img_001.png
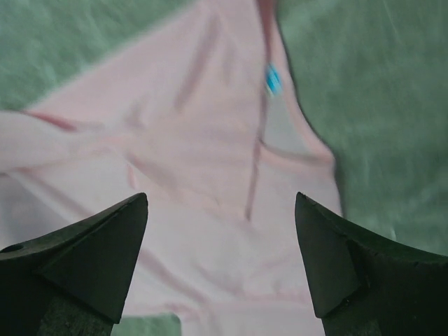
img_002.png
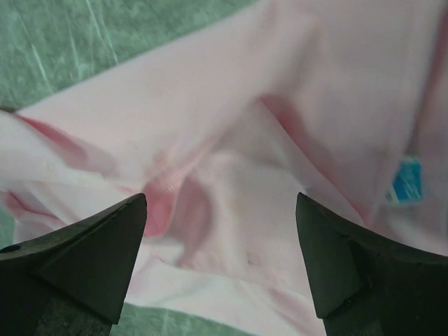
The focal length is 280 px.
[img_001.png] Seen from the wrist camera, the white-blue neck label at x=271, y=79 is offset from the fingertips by 0.044 m right.
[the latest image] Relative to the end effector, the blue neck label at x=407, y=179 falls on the right.
